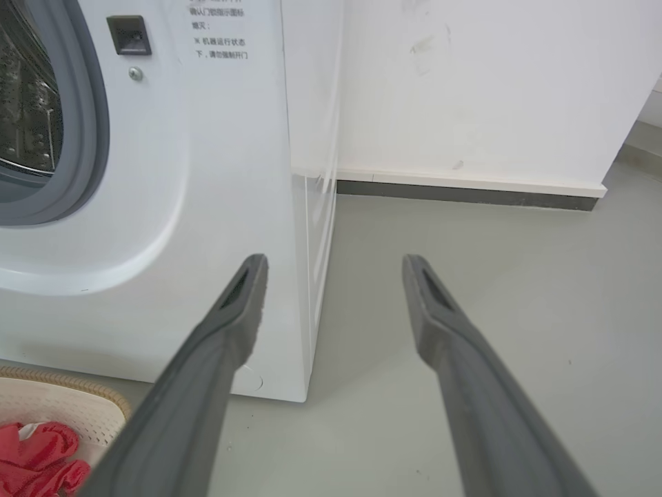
the depth at pixel (x=456, y=192)?
906 millimetres

I'd like the distance from the camera to the grey door seal at (x=89, y=138). If it isn't there, say null.
251 millimetres

So how far away from us is the dark skirting at (x=469, y=192) in this picture? If it isn't there, say null.
903 millimetres

Along the viewing direction, how far away is pixel (x=271, y=206)?
256 millimetres

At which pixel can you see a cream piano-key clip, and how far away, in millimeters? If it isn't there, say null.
null

